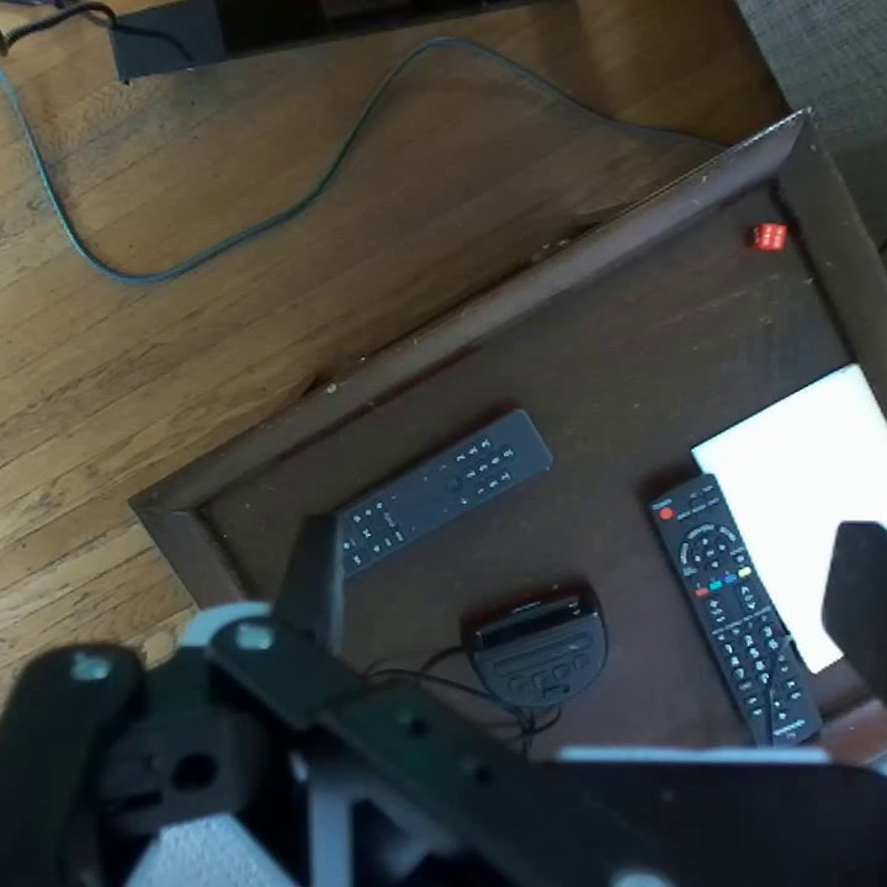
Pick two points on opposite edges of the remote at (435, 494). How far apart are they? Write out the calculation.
Actual span ≈ 4.5 cm
Edges: (418, 463), (450, 521)
Span in the image = √((450 - 418)² + (521 - 463)²) = 66 px
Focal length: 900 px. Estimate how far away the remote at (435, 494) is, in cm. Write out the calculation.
Depth = focal length · actual span / span in the image = 900 · 4.5 / 66 = 61.4 cm
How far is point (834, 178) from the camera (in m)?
0.562
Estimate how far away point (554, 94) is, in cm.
120.5
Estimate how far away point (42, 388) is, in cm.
129.7
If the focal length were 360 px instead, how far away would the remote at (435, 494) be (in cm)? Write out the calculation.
Depth = focal length · actual span / span in the image = 360 · 4.5 / 66 = 24.5 cm
